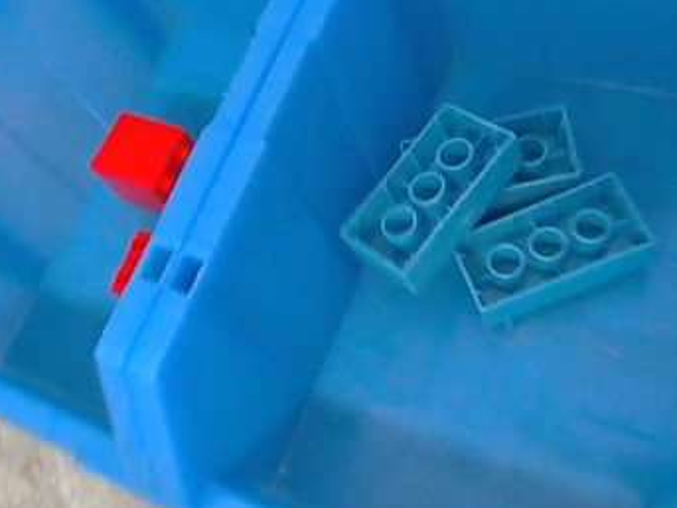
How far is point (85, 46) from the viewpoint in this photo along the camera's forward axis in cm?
35.7

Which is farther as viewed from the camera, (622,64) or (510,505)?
(622,64)

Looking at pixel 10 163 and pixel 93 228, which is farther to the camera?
pixel 93 228

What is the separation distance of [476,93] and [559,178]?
0.066 m

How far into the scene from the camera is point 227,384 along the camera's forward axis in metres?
0.245

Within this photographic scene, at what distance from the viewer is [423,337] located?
307 millimetres

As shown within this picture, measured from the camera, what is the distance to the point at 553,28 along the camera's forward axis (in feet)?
1.011

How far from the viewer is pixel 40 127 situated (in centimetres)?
34.3

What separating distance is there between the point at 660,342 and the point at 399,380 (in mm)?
94

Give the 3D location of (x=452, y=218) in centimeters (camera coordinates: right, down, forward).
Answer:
(4.1, -1.3, 28.6)

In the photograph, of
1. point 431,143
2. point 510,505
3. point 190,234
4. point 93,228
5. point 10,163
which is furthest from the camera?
point 93,228

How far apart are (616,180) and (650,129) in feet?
0.130

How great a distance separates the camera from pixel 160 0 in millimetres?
387

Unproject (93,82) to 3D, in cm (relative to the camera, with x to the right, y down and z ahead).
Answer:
(-11.9, -8.3, 36.6)

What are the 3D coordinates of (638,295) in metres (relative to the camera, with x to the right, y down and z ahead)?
(0.109, 0.015, 0.293)

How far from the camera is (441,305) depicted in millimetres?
310

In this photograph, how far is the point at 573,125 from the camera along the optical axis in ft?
1.058

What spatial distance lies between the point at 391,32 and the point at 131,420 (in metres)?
0.166

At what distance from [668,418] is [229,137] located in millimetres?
177

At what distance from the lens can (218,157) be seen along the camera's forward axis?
232mm

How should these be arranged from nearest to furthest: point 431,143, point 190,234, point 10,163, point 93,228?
point 190,234 < point 431,143 < point 10,163 < point 93,228

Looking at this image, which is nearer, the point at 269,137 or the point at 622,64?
the point at 269,137

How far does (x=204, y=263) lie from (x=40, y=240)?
17.6 centimetres
